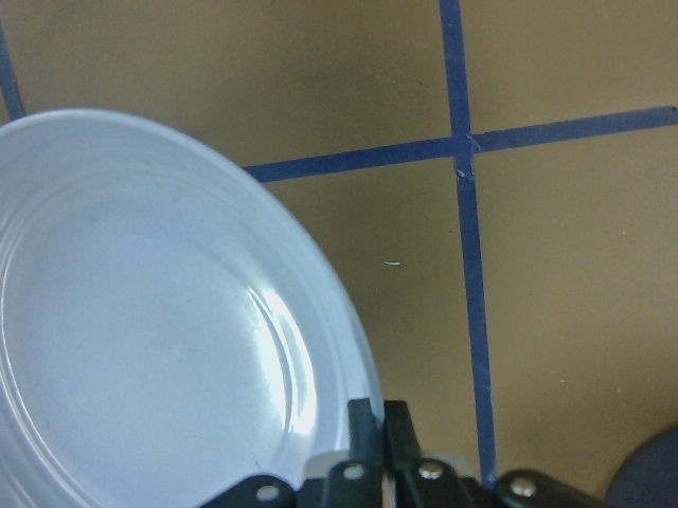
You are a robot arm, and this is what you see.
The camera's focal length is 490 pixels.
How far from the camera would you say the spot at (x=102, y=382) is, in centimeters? Depth: 18.7 cm.
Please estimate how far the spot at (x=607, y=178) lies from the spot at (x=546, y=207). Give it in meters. It comes to 0.033 m.
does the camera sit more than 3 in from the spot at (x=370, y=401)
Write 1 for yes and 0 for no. 1
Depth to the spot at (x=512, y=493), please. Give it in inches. 4.1 in, roughly.
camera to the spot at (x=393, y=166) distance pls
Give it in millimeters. About 260 mm from the camera.
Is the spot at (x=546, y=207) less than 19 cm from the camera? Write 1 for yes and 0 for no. 0
